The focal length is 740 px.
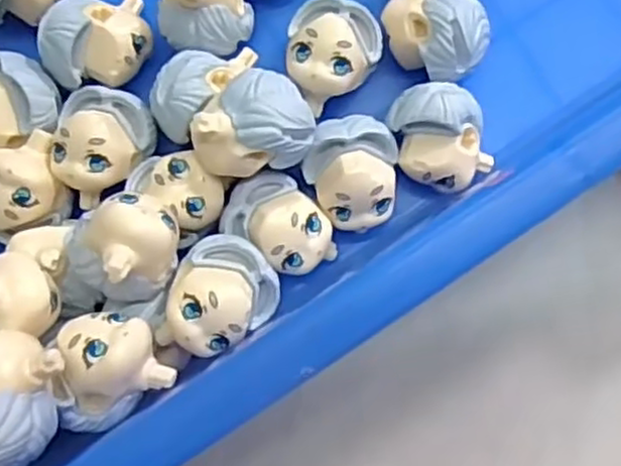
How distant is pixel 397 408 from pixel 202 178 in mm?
80

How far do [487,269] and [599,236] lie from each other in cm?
3.2

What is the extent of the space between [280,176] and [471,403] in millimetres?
80

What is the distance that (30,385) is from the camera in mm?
146

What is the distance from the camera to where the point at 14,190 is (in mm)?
178

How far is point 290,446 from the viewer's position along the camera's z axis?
19.6 centimetres

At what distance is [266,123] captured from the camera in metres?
0.17

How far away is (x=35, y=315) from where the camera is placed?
16.0 cm

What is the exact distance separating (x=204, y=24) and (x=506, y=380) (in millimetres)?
122

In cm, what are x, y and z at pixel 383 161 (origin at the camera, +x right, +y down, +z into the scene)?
(1.9, -1.8, 18.6)

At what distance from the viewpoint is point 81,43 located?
7.31 inches

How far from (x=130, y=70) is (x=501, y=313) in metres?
0.12

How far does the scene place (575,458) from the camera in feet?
0.65

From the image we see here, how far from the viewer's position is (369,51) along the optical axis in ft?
0.62

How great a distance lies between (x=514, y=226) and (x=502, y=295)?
0.202 feet

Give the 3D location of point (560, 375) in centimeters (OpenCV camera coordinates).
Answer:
(6.8, 3.8, 19.9)

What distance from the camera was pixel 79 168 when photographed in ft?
0.59

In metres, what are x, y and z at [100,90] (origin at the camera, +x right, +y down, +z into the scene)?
(-0.052, -0.036, 0.186)
